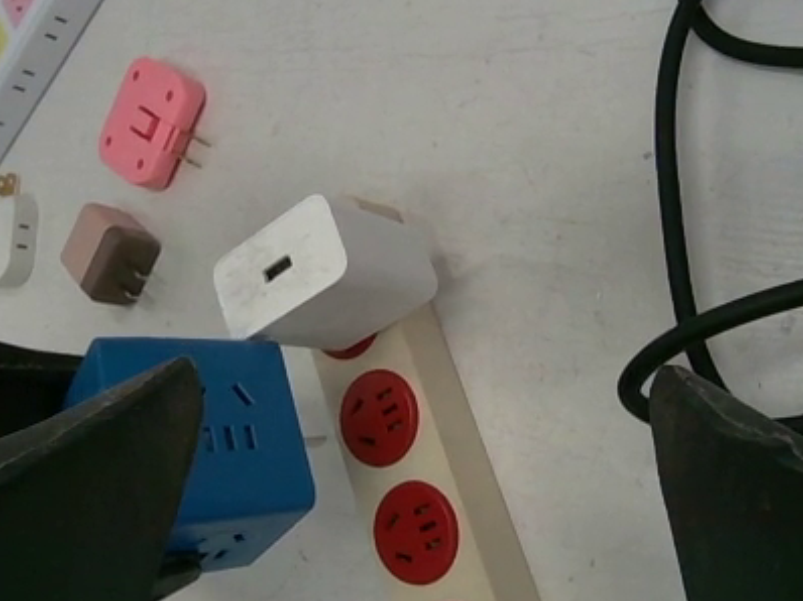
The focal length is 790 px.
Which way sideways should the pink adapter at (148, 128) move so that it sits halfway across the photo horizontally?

Right

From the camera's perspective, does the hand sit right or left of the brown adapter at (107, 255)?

Right

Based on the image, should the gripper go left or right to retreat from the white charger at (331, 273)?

Right

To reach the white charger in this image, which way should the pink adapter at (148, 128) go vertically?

Down

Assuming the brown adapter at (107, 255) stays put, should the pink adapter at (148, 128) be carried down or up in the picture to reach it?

Down

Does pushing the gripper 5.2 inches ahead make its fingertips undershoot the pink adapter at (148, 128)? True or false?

True

